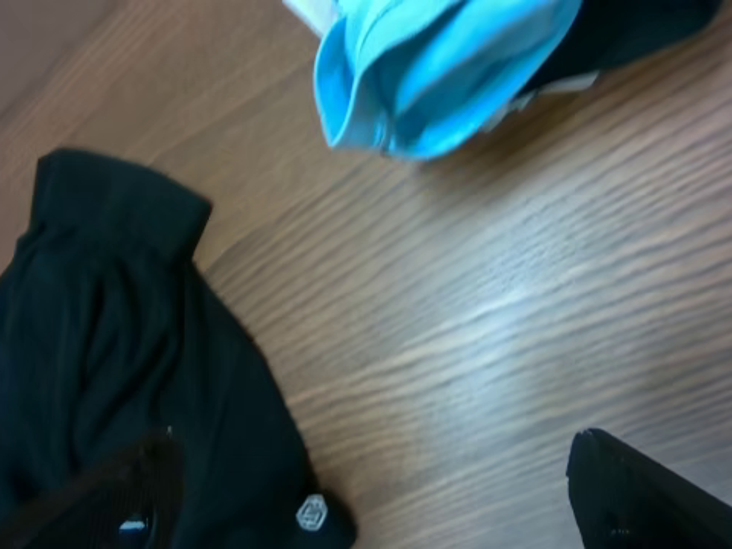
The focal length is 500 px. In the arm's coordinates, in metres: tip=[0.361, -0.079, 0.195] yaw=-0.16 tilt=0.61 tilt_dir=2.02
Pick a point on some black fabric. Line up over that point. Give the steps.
Black fabric: at (116, 357)
Going straight down, the gripper lands at: (508, 352)
Gap right in the image ≈ -0.305 m
Gap up in the image ≈ -0.019 m
Image right, in the arm's axes = (cos(yaw), sin(yaw)) = (cos(-0.16), sin(-0.16)) = (0.987, -0.159)
Image up, in the arm's axes = (-sin(yaw), cos(yaw)) = (0.159, 0.987)
Move = gap right × image right + gap up × image up = -0.305 × (0.987, -0.159) + (-0.019) × (0.159, 0.987) = (-0.304, 0.030) m
Goal = tip + move = (0.361, -0.079) + (-0.304, 0.030) = (0.057, -0.049) m
Distance to move = √((-0.304)² + 0.030²) = 0.305 m
Lined up to begin with (within 0.02 m)? 0.305 ≥ 0.02, so no
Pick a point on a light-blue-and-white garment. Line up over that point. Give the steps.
Light-blue-and-white garment: at (426, 61)
Going straight down, the gripper lands at: (508, 352)
Gap right in the image ≈ -0.013 m
Gap up in the image ≈ 0.115 m
Image right, in the arm's axes = (cos(yaw), sin(yaw)) = (cos(-0.16), sin(-0.16)) = (0.987, -0.159)
Image up, in the arm's axes = (-sin(yaw), cos(yaw)) = (0.159, 0.987)
Move = gap right × image right + gap up × image up = -0.013 × (0.987, -0.159) + 0.115 × (0.159, 0.987) = (0.005, 0.116) m
Goal = tip + move = (0.361, -0.079) + (0.005, 0.116) = (0.366, 0.037) m
Distance to move = √(0.005² + 0.116²) = 0.116 m
Lined up to begin with (within 0.02 m)? 0.116 ≥ 0.02, so no
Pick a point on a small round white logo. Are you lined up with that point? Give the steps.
Small round white logo: at (313, 510)
Going straight down, the gripper lands at: (508, 352)
Gap right in the image ≈ -0.113 m
Gap up in the image ≈ -0.098 m
Image right, in the arm's axes = (cos(yaw), sin(yaw)) = (cos(-0.16), sin(-0.16)) = (0.987, -0.159)
Image up, in the arm's axes = (-sin(yaw), cos(yaw)) = (0.159, 0.987)
Move = gap right × image right + gap up × image up = -0.113 × (0.987, -0.159) + (-0.098) × (0.159, 0.987) = (-0.127, -0.079) m
Goal = tip + move = (0.361, -0.079) + (-0.127, -0.079) = (0.234, -0.158) m
Distance to move = √((-0.127)² + (-0.079)²) = 0.150 m
Lined up (within 0.02 m)? 0.150 ≥ 0.02, so no
